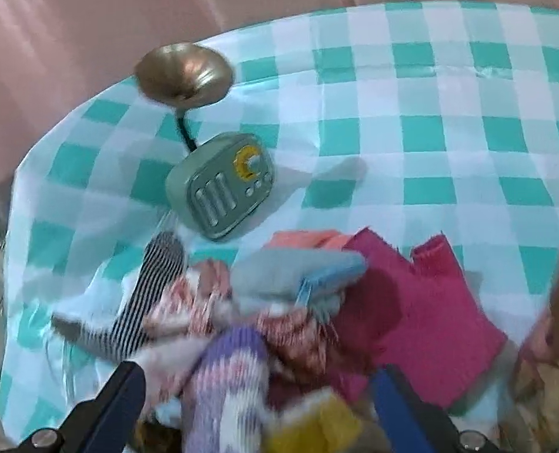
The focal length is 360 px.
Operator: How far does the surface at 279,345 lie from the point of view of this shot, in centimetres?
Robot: 17.8cm
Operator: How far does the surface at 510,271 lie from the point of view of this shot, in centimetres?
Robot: 25.7cm
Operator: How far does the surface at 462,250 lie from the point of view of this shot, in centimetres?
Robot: 29.0cm
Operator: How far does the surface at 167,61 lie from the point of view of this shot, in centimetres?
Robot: 31.2cm
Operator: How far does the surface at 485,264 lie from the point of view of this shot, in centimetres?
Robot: 27.1cm
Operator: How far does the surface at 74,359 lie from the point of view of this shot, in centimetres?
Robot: 29.9cm
